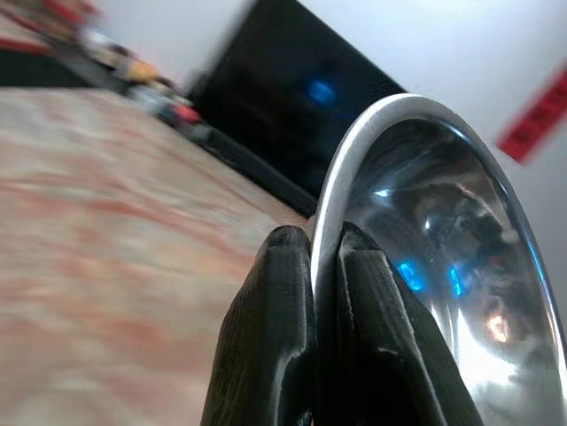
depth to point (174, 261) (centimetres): 40.5
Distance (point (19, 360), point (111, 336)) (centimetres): 6.1
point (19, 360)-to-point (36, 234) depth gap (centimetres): 9.3
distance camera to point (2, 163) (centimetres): 36.7
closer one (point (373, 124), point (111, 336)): point (373, 124)
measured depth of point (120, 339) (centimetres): 27.6
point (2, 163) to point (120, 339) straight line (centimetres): 23.8
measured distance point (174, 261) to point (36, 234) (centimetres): 13.5
